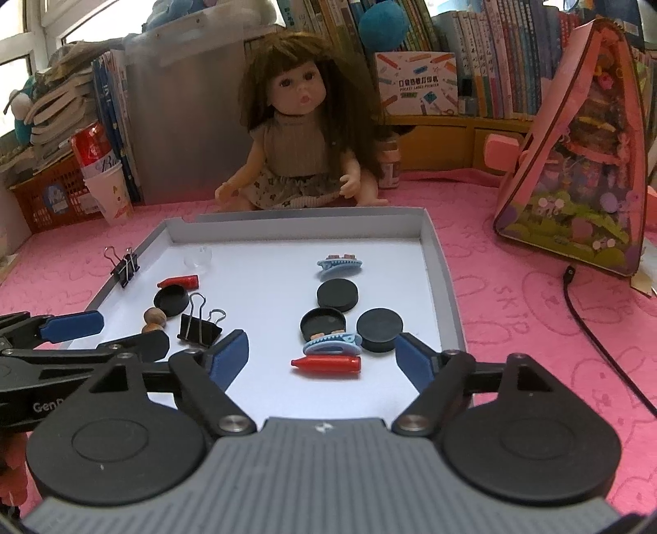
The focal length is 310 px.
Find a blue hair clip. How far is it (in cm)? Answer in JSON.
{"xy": [343, 344], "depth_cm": 19.4}
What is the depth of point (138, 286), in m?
0.281
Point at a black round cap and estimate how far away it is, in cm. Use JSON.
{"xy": [320, 319], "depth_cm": 22.9}
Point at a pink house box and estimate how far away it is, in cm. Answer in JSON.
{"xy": [573, 193], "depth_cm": 22.1}
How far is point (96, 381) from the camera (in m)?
0.063
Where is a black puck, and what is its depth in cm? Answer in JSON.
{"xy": [380, 325], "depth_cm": 20.8}
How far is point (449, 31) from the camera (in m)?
0.328
